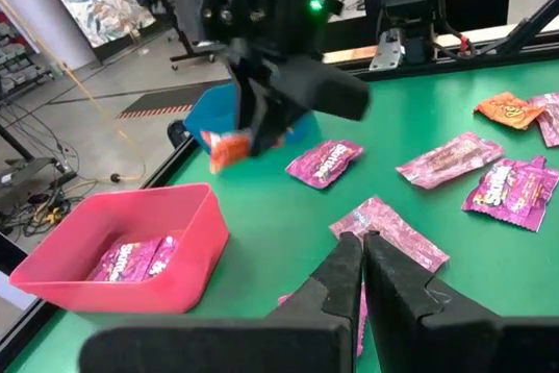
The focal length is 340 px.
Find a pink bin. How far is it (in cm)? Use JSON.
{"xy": [134, 216], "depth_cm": 41.4}
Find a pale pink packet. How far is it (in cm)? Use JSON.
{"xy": [467, 152], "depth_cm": 38.8}
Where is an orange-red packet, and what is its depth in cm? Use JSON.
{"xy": [502, 107], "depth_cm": 43.1}
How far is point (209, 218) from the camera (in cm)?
35.0
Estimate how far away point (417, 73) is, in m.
0.570
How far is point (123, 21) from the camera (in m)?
5.211
